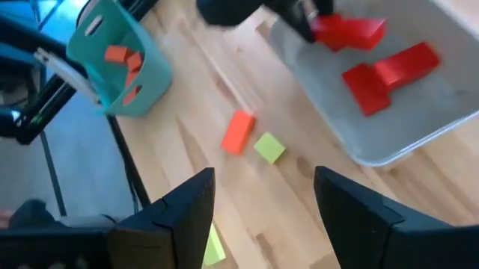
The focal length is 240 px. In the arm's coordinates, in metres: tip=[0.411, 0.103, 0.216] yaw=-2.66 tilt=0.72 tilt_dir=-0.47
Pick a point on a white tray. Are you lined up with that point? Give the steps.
White tray: at (435, 104)
Going straight down, the gripper lands at: (333, 182)
Gap right in the picture ≈ 0.113 m
Gap up in the picture ≈ 0.085 m
Picture right, in the arm's axes = (cos(yaw), sin(yaw)) = (cos(-2.66), sin(-2.66)) = (-0.886, -0.463)
Picture up, in the arm's axes = (-sin(yaw), cos(yaw)) = (0.463, -0.886)
Move = gap right × picture right + gap up × picture up = 0.113 × (-0.886, -0.463) + 0.085 × (0.463, -0.886) = (-0.061, -0.128) m
Target = tip + move = (0.411, 0.103) + (-0.061, -0.128) = (0.350, -0.025) m
Distance to move = √((-0.061)² + (-0.128)²) = 0.142 m
Lined up (within 0.02 m)? 0.142 ≥ 0.02, so no
